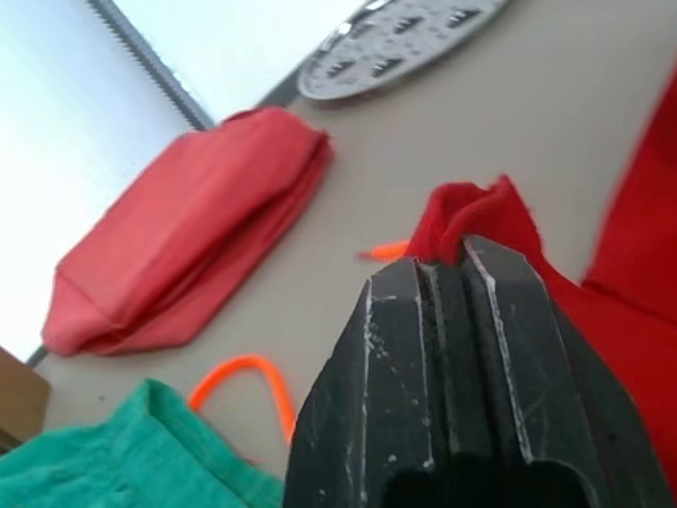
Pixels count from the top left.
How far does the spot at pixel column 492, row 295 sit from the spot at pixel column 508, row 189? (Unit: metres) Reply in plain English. The direct distance between the spot at pixel column 508, row 189 and the spot at pixel column 492, row 295 works out to 0.053 metres.
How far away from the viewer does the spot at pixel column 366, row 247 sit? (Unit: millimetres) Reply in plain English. Looking through the camera, the spot at pixel column 366, row 247 is about 328 millimetres away.
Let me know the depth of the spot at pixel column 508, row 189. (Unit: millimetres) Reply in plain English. The range from the camera to the spot at pixel column 508, row 189 is 118 millimetres.
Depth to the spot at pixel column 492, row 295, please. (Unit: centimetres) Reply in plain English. In this image, the depth of the spot at pixel column 492, row 295 is roughly 7.0 centimetres.
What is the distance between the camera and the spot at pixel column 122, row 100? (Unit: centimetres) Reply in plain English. The spot at pixel column 122, row 100 appears at a camera distance of 65.7 centimetres.
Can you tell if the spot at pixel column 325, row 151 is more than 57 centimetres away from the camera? no
